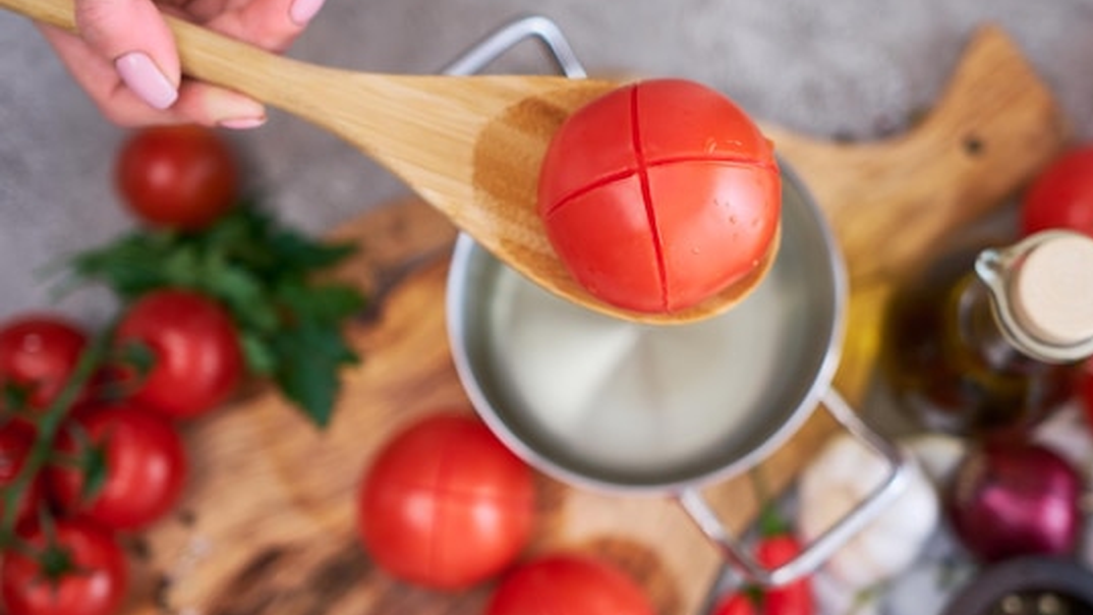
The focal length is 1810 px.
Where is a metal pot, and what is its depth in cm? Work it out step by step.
Pixel: (666, 379)
Endpoints: (454, 351), (898, 453)
Size in pixels = sqrt((898 - 454)^2 + (453 - 351)^2) = 456 px
Actual size ≈ 16.2 cm
Depth = focal length * actual size / size in pixels = 1810 * 16.2 / 456 = 64.3 cm
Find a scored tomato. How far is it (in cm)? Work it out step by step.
Pixel: (660, 194)
Endpoints: (538, 210), (778, 180)
Size in pixels = sqrt((778 - 538)^2 + (210 - 180)^2) = 242 px
Actual size ≈ 6.9 cm
Depth = focal length * actual size / size in pixels = 1810 * 6.9 / 242 = 51.6 cm
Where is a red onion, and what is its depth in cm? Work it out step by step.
Pixel: (1014, 501)
Endpoints: (949, 497), (1077, 506)
Size in pixels = sqrt((1077 - 949)^2 + (506 - 497)^2) = 128 px
Actual size ≈ 4.7 cm
Depth = focal length * actual size / size in pixels = 1810 * 4.7 / 128 = 66.5 cm
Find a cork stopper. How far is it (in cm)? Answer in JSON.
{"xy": [1057, 294], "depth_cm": 54.8}
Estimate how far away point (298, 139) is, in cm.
71.8
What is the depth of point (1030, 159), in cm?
68.9
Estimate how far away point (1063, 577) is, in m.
0.64
